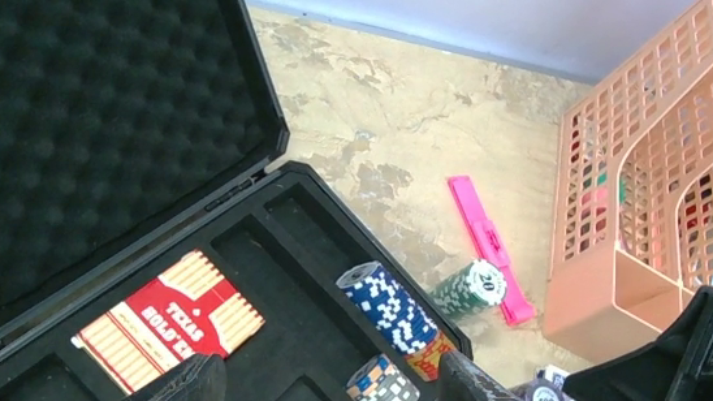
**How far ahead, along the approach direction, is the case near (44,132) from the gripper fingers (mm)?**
192

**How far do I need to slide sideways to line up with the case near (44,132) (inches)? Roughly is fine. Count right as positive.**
-7

